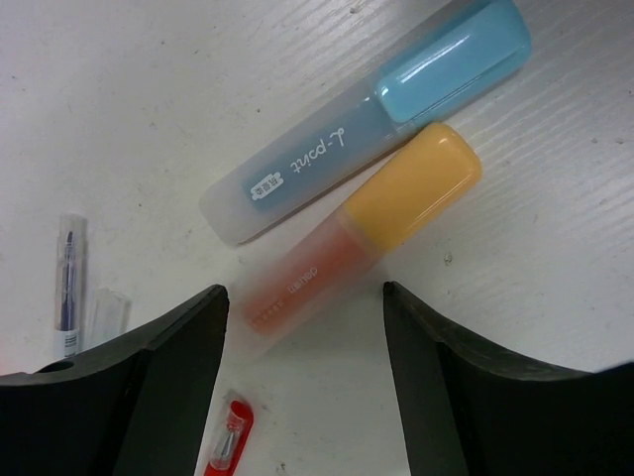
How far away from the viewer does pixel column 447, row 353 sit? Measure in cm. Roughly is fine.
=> Estimated at 8 cm.
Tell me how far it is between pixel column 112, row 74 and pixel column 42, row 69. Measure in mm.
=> ~29 mm
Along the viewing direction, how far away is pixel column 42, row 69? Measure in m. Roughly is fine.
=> 0.15 m, roughly.
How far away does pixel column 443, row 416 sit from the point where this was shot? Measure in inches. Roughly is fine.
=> 3 in from the camera.
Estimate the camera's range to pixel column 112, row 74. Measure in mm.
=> Its depth is about 144 mm.
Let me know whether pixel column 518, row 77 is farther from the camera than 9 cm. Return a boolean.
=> True
